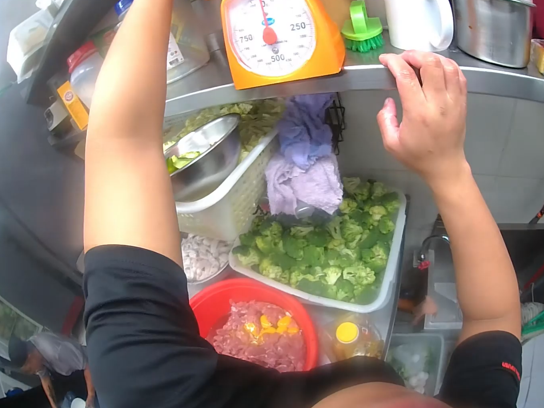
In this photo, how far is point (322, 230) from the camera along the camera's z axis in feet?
1.914

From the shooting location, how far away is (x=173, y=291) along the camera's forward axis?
16.0cm

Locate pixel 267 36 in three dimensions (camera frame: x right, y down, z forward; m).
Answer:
(-0.007, -0.170, 0.209)

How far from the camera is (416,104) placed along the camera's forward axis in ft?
0.596

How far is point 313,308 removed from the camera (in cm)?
74.1

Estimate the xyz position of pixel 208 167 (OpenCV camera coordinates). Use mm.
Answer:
(-89, -49, 332)

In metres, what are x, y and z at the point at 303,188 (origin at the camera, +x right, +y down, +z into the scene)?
(0.051, -0.025, 0.400)

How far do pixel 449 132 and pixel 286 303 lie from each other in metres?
0.622

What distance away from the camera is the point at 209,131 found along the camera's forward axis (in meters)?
0.394

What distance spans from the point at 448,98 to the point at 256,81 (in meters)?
0.202

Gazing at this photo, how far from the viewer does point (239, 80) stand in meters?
0.254

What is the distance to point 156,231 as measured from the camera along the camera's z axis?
0.173 m

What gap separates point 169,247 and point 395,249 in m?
0.490

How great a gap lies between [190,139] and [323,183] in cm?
25.4

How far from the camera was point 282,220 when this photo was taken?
0.669 meters

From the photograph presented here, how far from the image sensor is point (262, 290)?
0.708 m

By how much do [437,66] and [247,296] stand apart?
76.6 centimetres
